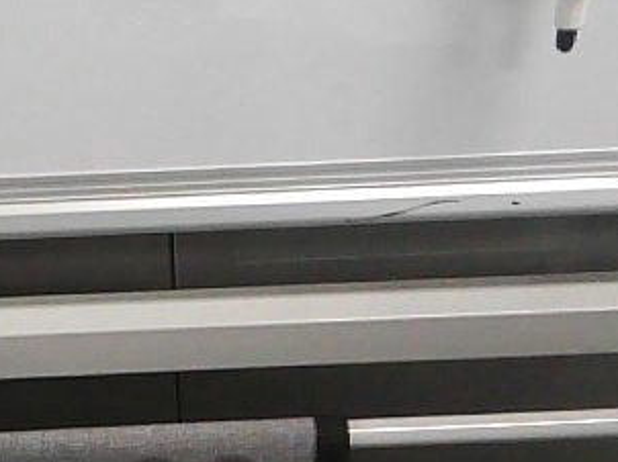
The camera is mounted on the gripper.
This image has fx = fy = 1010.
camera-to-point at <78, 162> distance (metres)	0.271
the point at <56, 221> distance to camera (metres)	0.275
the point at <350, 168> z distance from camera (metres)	0.286
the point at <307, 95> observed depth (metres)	0.271
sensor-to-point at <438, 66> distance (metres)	0.272
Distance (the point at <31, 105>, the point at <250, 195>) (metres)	0.066
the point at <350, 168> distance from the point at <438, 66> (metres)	0.037
